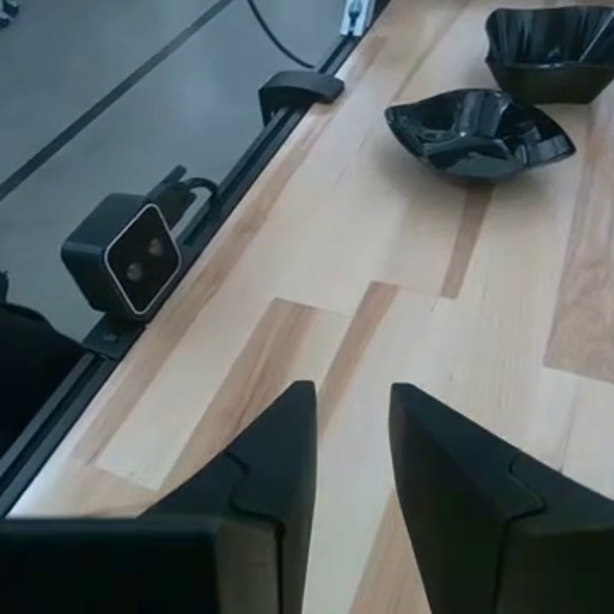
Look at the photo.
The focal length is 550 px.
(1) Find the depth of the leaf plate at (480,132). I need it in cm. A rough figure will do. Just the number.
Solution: 33
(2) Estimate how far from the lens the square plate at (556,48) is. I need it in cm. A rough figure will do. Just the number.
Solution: 38
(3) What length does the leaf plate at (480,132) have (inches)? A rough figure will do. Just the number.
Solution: 4
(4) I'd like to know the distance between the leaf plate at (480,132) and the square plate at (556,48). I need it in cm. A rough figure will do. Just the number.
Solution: 11
